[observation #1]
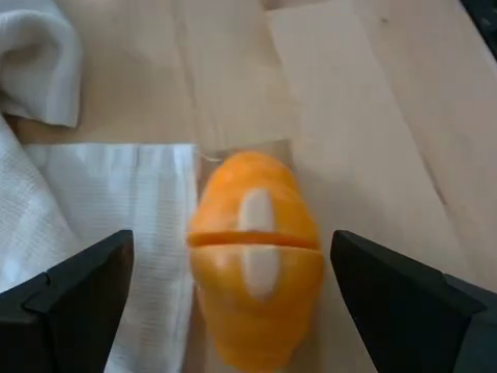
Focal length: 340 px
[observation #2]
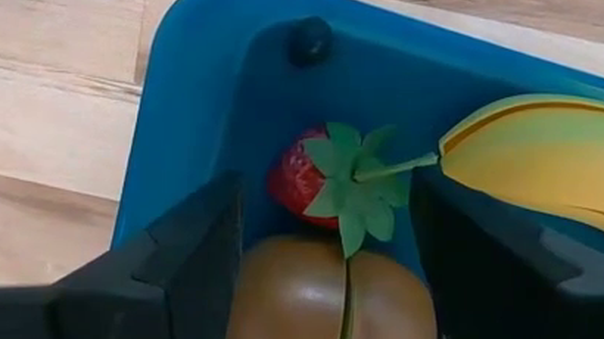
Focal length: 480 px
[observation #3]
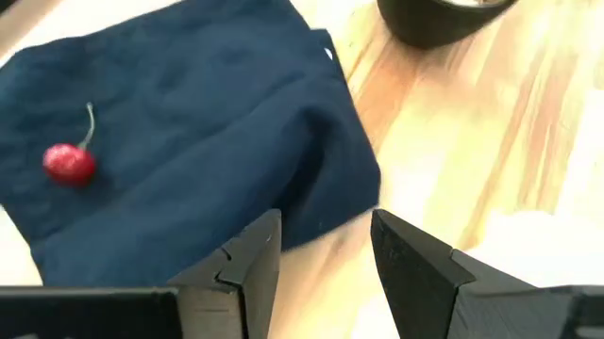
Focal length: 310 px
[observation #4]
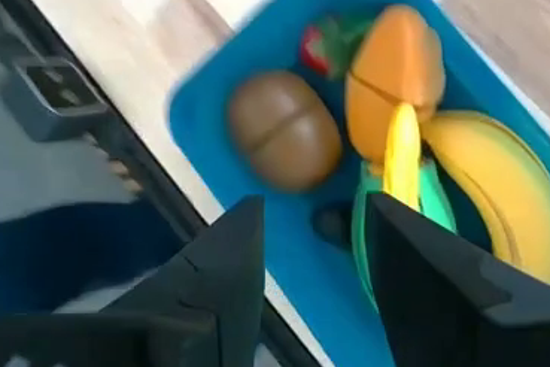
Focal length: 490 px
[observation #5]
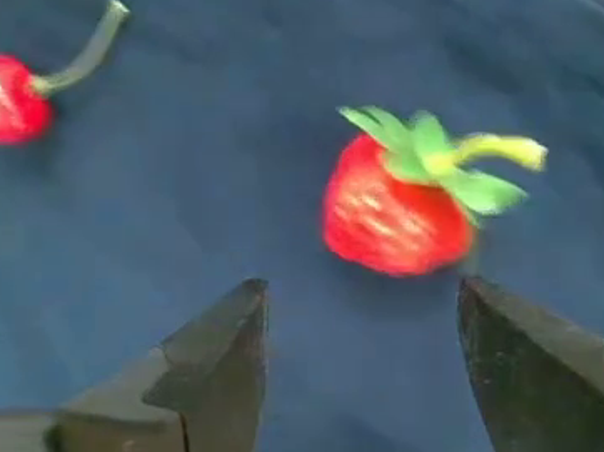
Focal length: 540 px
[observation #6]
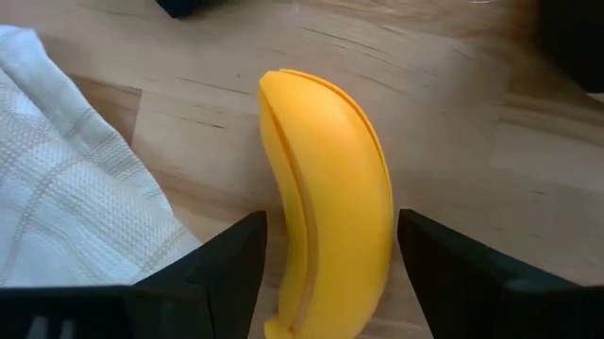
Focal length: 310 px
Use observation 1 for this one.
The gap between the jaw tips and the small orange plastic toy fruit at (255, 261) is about 17 mm.
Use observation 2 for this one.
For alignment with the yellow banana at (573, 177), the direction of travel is right.
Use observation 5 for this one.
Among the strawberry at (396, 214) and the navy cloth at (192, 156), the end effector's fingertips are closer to the strawberry.
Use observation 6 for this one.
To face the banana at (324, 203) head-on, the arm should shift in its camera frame up.
